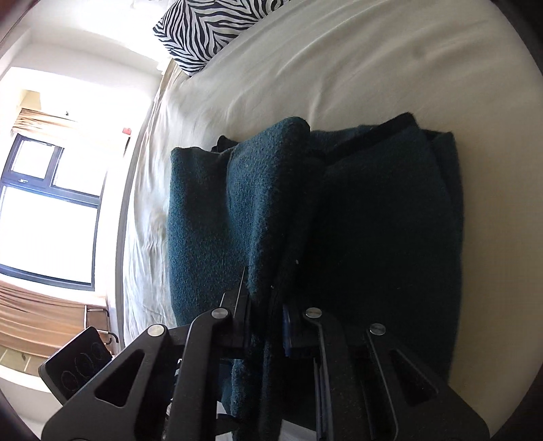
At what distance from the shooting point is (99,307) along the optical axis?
150.9 centimetres

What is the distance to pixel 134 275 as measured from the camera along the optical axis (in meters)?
0.54

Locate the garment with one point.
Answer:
(265, 189)

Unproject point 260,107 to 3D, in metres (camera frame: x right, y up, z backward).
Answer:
(-0.005, 0.154, -0.255)

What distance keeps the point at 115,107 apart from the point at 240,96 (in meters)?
2.46

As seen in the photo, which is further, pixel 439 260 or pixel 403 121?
pixel 403 121

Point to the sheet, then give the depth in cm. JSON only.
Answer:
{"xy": [339, 68], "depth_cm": 17.5}

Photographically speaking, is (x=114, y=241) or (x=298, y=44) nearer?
(x=298, y=44)

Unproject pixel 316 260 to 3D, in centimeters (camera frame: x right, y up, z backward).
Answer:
(3.8, -2.9, -14.9)

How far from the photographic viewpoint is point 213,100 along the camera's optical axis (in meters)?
0.37

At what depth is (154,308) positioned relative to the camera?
398mm

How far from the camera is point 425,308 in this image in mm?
88

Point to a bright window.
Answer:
[51,210]

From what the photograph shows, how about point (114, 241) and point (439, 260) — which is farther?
point (114, 241)

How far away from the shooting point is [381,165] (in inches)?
4.92

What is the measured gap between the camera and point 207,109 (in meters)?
0.38

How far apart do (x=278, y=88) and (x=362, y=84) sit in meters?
0.12

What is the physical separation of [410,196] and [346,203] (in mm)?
46

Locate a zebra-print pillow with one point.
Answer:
(203, 30)

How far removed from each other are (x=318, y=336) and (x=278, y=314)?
2.5 centimetres

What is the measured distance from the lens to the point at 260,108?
0.838 feet
